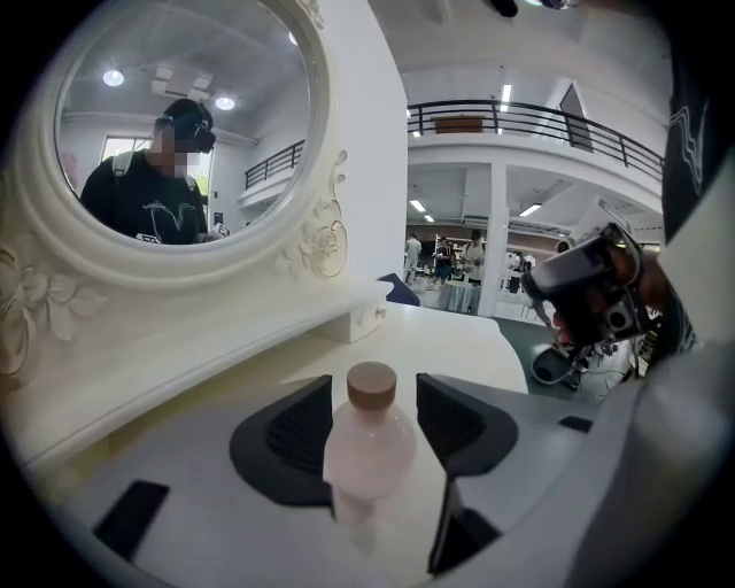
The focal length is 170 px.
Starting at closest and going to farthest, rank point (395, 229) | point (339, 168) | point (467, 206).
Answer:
point (339, 168)
point (395, 229)
point (467, 206)

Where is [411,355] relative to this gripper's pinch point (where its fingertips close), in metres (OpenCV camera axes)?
(0.067, 0.058, 0.184)

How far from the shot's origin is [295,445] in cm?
6.7

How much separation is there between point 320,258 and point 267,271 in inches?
5.02

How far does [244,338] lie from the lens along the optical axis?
14.9 centimetres

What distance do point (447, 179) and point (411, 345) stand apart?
3798mm

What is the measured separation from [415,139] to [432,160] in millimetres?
476

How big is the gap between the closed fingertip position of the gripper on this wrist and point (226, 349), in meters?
0.136

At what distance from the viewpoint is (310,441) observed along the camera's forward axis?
79mm

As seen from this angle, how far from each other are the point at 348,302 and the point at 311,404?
0.195 metres

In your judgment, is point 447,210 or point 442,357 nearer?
point 442,357

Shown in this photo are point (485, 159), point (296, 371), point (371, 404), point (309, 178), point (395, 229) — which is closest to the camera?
point (371, 404)

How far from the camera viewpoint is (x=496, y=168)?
1.855 meters

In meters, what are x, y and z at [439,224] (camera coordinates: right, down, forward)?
(1.851, -1.820, 4.253)

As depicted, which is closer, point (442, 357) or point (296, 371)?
point (296, 371)

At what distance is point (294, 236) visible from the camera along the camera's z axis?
0.948 ft

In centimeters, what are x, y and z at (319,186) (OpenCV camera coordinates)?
(-9.9, -21.3, 30.8)

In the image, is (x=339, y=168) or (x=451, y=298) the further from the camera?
(x=451, y=298)

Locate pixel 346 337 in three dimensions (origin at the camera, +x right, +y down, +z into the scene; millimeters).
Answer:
(-43, 83, 317)

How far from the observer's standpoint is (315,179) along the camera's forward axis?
294 millimetres

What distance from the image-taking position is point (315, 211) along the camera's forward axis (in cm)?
32.1

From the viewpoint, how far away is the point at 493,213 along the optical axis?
2047 mm

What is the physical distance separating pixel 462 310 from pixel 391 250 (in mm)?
2320

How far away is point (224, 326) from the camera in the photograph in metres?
0.179

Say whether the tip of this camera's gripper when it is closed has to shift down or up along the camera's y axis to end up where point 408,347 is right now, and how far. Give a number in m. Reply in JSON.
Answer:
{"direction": "down", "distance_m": 0.051}

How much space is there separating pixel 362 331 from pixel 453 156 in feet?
10.107

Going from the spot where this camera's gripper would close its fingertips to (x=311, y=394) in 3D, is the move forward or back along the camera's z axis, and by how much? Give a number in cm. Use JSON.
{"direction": "back", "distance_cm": 2.6}
